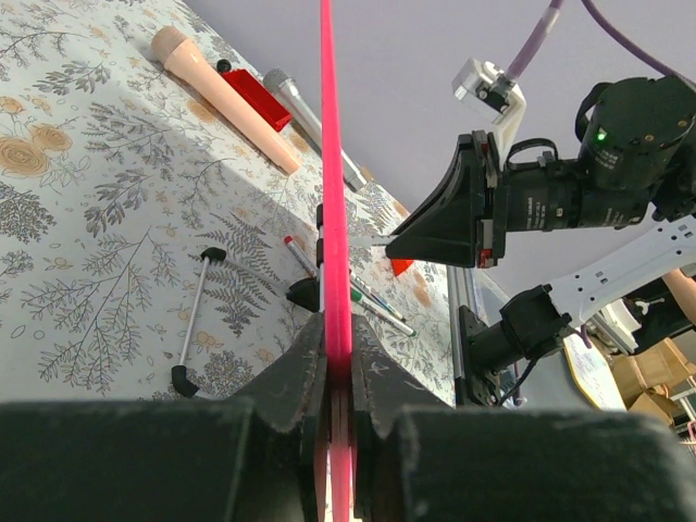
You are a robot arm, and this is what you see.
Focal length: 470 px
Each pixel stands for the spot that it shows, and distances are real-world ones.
As the crow flies, pixel [54, 286] to pixel [595, 90] is 0.40 metres.
The actual distance between pixel [522, 106] and pixel [399, 91] is close to 0.52 metres.
Looking at pixel [435, 60] and pixel [522, 106], the one further back is pixel [435, 60].
A string stretched from pixel [29, 328] to pixel [572, 78] would measure 0.82 metres.
